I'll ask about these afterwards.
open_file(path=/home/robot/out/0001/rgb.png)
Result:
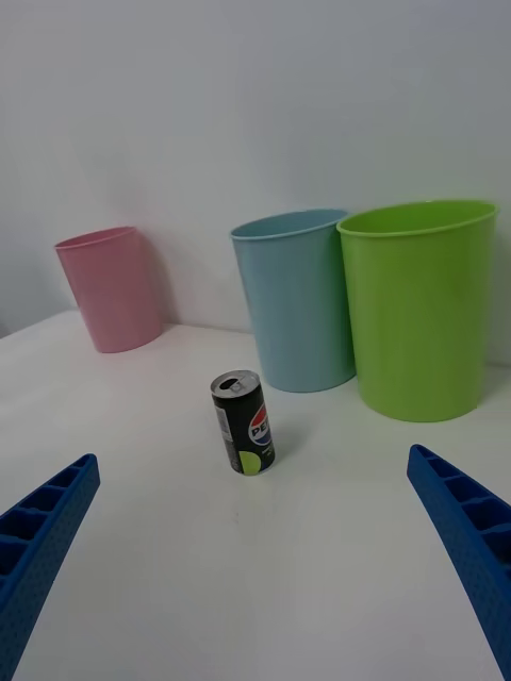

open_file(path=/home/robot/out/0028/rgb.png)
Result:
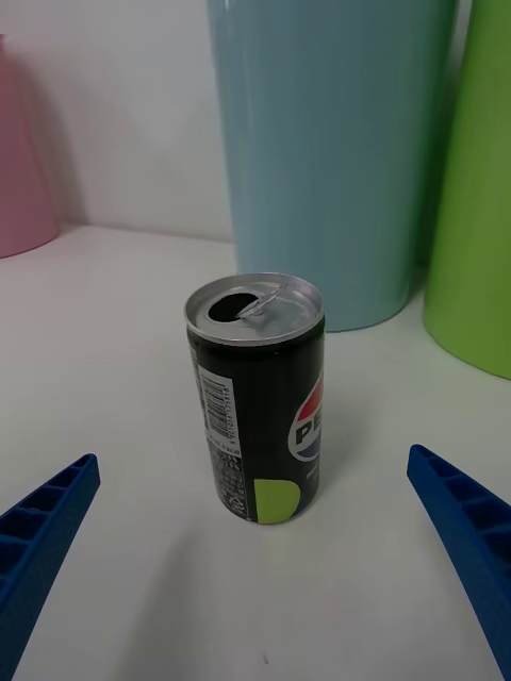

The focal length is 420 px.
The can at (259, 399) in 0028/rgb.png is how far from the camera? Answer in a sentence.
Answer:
The can at (259, 399) in 0028/rgb.png sits 0.147 m from the camera.
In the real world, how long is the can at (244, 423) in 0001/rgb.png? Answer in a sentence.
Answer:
Judging from the image, the can at (244, 423) in 0001/rgb.png is about 0.114 m long.
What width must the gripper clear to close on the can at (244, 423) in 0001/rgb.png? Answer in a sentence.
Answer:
Width-wise, the can at (244, 423) in 0001/rgb.png comes in at 0.050 m.
